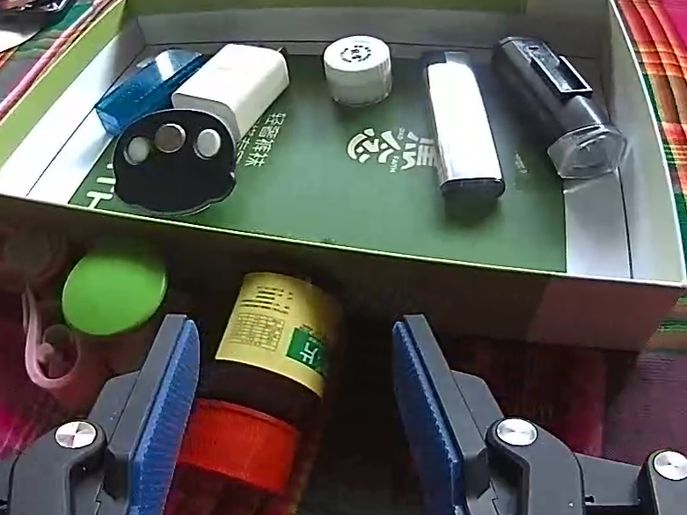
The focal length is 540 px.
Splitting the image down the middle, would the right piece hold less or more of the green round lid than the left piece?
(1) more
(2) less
(2) less
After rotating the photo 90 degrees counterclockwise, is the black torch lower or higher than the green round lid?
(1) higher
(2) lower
(1) higher
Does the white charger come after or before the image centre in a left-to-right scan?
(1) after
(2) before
(2) before
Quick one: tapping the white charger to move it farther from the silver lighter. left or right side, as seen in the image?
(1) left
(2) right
(2) right
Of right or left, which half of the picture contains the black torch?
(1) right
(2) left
(1) right
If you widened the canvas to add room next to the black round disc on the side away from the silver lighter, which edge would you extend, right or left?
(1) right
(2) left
(2) left
